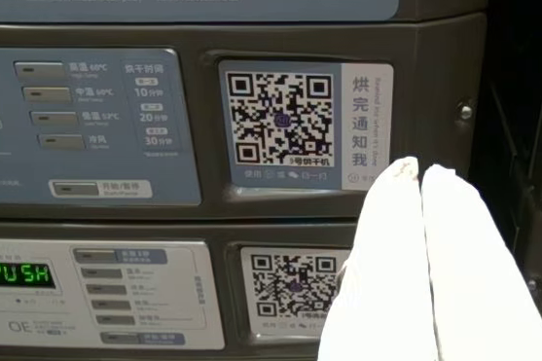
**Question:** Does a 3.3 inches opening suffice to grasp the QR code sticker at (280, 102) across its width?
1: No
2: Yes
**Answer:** 2

